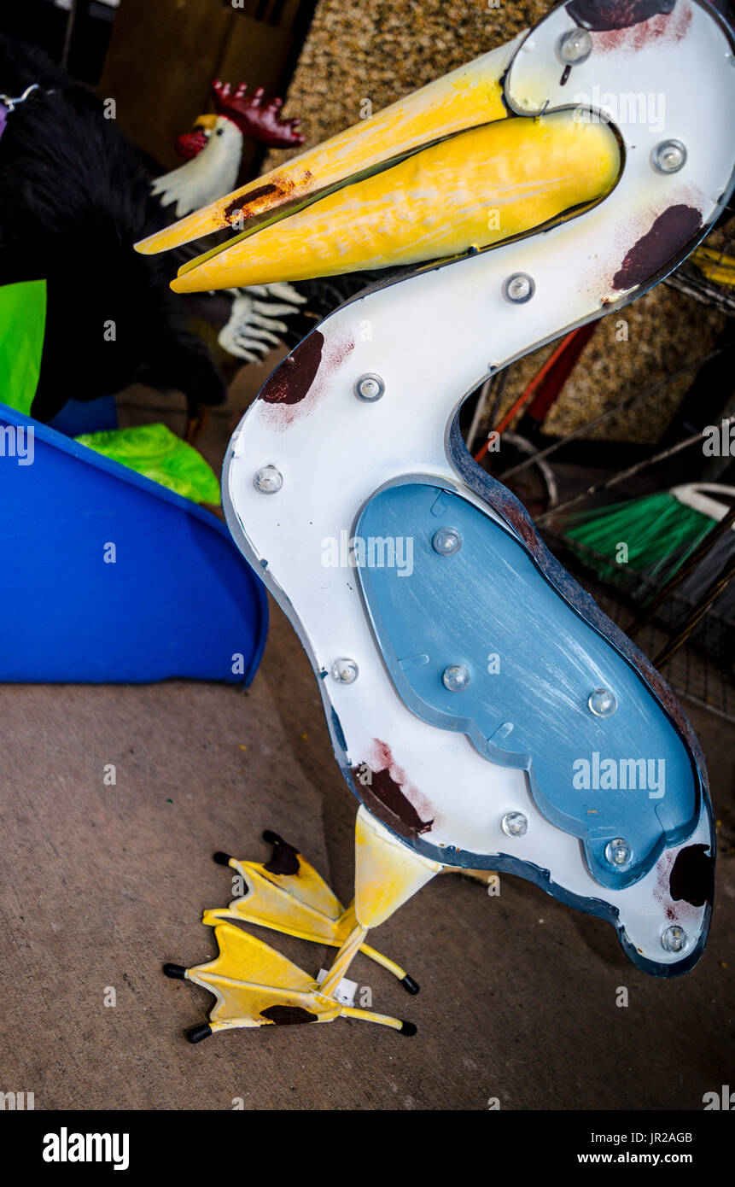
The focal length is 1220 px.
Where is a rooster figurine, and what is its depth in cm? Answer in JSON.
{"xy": [214, 183], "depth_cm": 150.0}
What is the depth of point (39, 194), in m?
1.15
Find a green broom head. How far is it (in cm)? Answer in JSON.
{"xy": [637, 535], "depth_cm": 178.1}
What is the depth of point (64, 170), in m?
1.17
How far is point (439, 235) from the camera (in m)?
0.81
